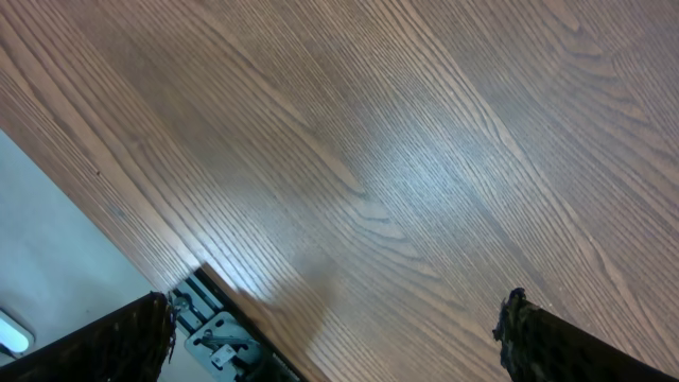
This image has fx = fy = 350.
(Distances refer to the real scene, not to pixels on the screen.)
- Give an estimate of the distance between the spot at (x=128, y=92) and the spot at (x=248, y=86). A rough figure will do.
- Somewhere around 13 cm.
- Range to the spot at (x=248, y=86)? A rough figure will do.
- It's roughly 37 cm from the lens.
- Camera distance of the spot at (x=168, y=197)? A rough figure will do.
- The depth is 39 cm.
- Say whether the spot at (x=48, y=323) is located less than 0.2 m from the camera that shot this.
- No
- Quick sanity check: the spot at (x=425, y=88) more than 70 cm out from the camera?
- No
